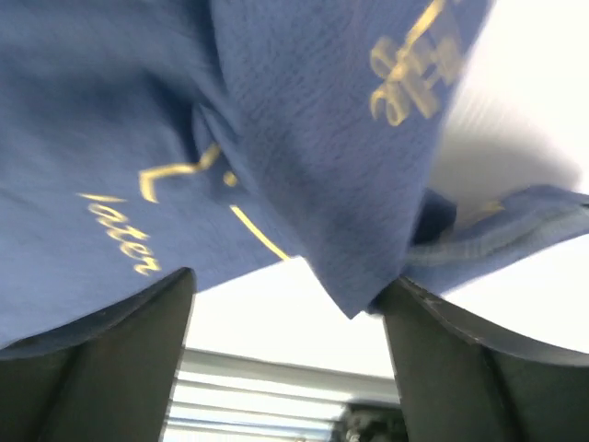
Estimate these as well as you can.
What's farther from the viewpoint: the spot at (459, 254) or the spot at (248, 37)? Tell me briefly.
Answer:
Looks like the spot at (459, 254).
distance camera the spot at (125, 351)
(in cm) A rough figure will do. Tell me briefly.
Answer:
Roughly 9 cm from the viewpoint.
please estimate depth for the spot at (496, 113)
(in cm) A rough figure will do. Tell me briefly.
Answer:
It's about 20 cm away.
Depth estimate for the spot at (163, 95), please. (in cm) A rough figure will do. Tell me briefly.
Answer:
Estimated at 17 cm.
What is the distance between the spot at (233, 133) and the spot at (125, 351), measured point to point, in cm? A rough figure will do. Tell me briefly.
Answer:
11 cm
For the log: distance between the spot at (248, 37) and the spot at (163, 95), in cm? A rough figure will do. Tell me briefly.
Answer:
Roughly 5 cm.
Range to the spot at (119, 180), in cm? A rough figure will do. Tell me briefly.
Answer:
About 18 cm from the camera.
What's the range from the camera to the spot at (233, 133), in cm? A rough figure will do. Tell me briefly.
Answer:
17 cm.
